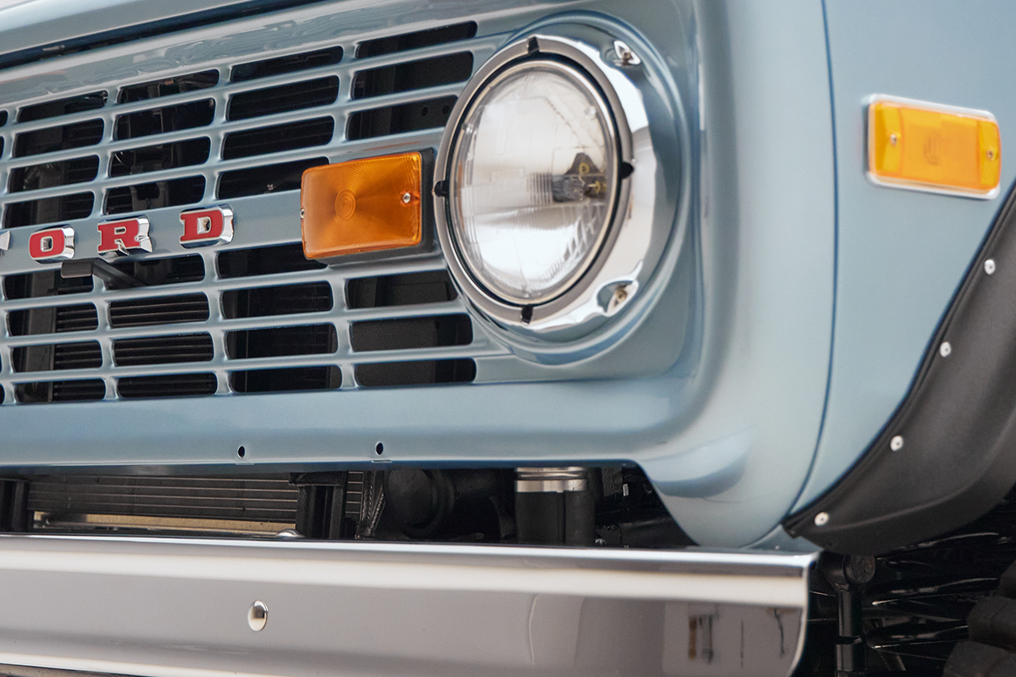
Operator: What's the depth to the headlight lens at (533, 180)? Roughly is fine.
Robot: Looks like 164 centimeters.
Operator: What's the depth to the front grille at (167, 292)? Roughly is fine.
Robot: Looks like 189 centimeters.
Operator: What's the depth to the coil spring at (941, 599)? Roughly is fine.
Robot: Looks like 199 centimeters.
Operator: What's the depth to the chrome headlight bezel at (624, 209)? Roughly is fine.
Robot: Looks like 161 centimeters.
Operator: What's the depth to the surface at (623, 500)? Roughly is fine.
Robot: Looks like 191 centimeters.
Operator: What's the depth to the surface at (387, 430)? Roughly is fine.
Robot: Looks like 176 centimeters.
